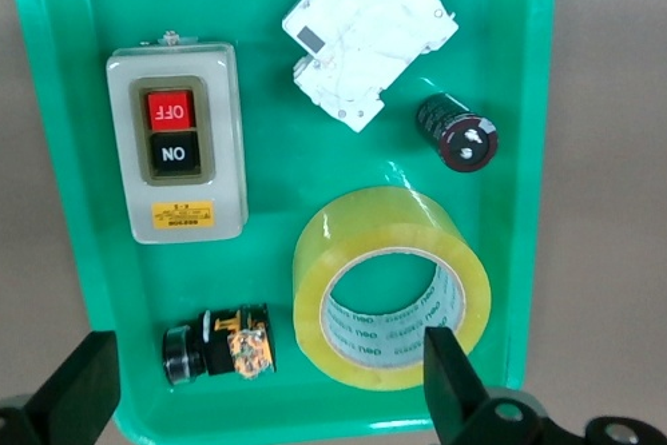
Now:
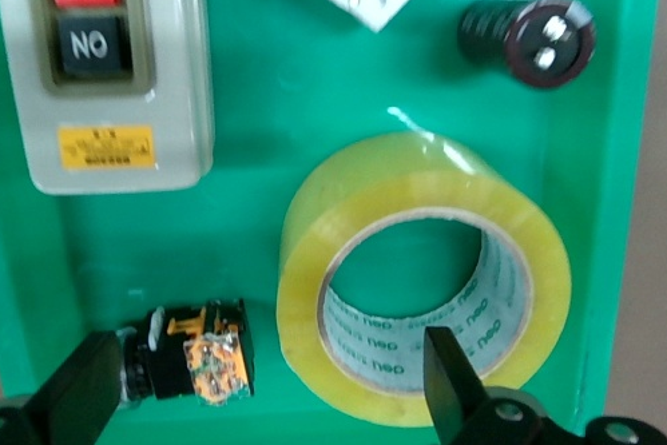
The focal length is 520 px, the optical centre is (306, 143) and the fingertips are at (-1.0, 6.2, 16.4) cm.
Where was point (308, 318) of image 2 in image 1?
[314, 318]
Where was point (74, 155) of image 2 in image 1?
[161, 220]
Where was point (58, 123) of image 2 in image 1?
[152, 201]
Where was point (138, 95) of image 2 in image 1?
[204, 182]
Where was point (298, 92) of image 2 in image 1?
[304, 162]
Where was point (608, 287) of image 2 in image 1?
[521, 294]
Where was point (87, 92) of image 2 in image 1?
[171, 182]
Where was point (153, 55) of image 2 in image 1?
[213, 157]
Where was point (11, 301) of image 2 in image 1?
[109, 310]
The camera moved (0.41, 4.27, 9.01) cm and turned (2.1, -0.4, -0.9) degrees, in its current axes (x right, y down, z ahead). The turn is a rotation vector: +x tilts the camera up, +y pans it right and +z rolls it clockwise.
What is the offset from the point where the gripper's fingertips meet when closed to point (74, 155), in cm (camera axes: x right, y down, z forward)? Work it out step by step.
Same point in image 1: (161, 220)
Lens distortion: small
Without the rotation = (161, 220) rotated by (-2.1, 0.4, 0.9) degrees = (163, 237)
Parallax in x = 163 − 74 = 89 px
Pixels from centre = 163 − 306 = -143 px
Depth = (focal length × move right − pixels from centre × move ahead) ÷ parallax = (520 × 0.41 − (-143) × 9.01) ÷ 89 = (213.2 − (-1288.43)) ÷ 89 = 1501.63 ÷ 89 = 16.9 cm
Right of the camera = (x − centre x) × depth ÷ focal length = (74 − 306) × 16.9 ÷ 520 = -7.5 cm
Down from the camera = (y − centre y) × depth ÷ focal length = (155 − 143) × 16.9 ÷ 520 = 0.4 cm
Offset = (right, down, depth) − fingertips = (-7.5, 0.4, 16.9) − (-1.0, 6.2, 16.4) = (-6.5, -5.8, 0.5) cm
Between the fingers? no
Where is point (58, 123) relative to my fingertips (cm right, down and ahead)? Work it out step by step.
Same point in image 1: (152, 201)
Lens distortion: small
Without the rotation = (152, 201) rotated by (-2.1, 0.4, 0.9) degrees = (154, 218)
Parallax in x = 154 − 58 = 96 px
Pixels from centre = 154 − 306 = -152 px
Depth = (focal length × move right − pixels from centre × move ahead) ÷ parallax = (520 × 0.41 − (-152) × 9.01) ÷ 96 = (213.2 − (-1369.52)) ÷ 96 = 1582.72 ÷ 96 = 16.5 cm
Right of the camera = (x − centre x) × depth ÷ focal length = (58 − 306) × 16.5 ÷ 520 = -7.9 cm
Down from the camera = (y − centre y) × depth ÷ focal length = (123 − 143) × 16.5 ÷ 520 = -0.6 cm
Offset = (right, down, depth) − fingertips = (-7.9, -0.6, 16.5) − (-1.0, 6.2, 16.4) = (-6.9, -6.8, 0.1) cm
Between the fingers? no
